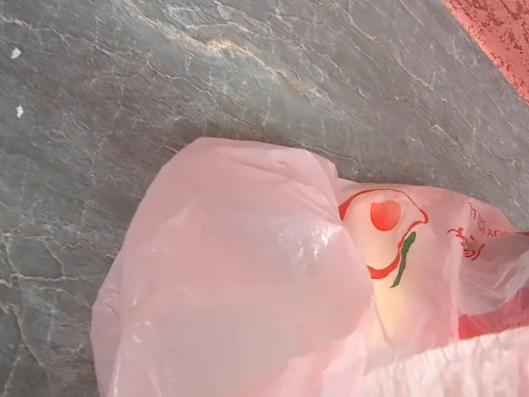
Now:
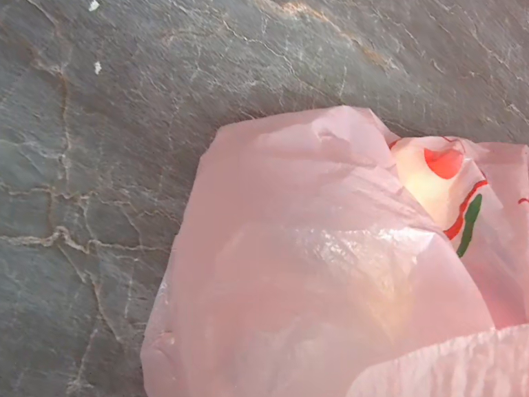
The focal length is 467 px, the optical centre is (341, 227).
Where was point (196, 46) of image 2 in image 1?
[119, 86]
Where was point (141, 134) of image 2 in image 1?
[64, 171]
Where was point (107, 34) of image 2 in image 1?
[29, 79]
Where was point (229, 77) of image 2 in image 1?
[151, 114]
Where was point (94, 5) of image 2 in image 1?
[15, 53]
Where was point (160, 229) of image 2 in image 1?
[82, 260]
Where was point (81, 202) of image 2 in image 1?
[4, 239]
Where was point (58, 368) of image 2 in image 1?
out of view
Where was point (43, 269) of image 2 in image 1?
out of view
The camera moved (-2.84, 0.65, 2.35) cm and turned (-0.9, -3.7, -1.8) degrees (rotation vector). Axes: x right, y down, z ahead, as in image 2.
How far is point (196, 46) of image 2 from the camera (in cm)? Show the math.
Match in image 1: (119, 86)
Lens distortion: small, but non-square pixels can throw off triangulation
Depth by eye ≈ 23.7 cm
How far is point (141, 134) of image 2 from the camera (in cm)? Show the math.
Match in image 1: (64, 171)
Lens distortion: small, but non-square pixels can throw off triangulation
Depth by eye ≈ 21.0 cm
